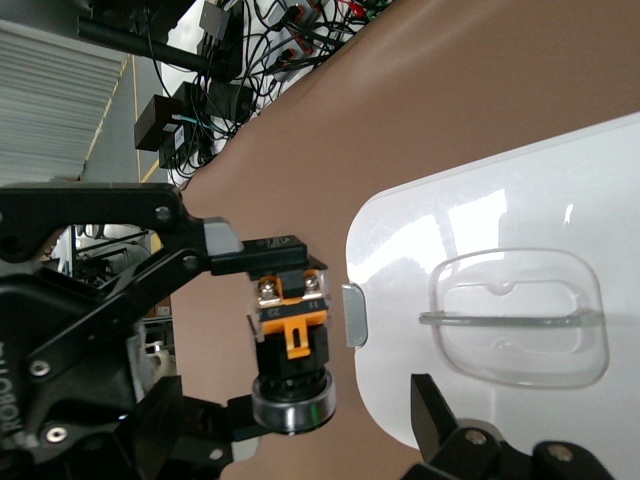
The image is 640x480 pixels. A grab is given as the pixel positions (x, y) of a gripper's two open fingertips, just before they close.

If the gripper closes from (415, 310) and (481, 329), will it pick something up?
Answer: Yes

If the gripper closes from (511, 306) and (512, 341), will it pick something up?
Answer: No

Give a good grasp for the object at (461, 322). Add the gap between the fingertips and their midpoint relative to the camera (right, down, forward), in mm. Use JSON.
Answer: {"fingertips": [[457, 301], [457, 339]], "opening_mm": 30, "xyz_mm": [105, 62, 302]}

